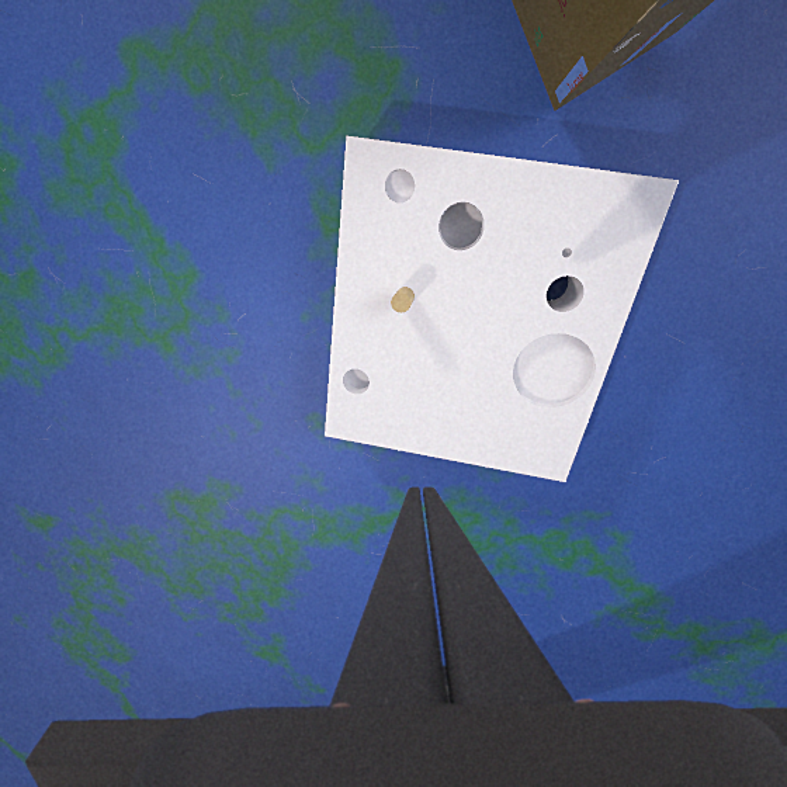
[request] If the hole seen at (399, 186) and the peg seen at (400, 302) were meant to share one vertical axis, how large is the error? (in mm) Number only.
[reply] 49
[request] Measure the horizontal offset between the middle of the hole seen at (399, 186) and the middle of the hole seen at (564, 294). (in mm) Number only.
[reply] 92
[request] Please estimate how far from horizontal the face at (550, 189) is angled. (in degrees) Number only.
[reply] 0
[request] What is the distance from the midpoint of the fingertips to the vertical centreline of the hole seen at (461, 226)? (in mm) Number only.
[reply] 76
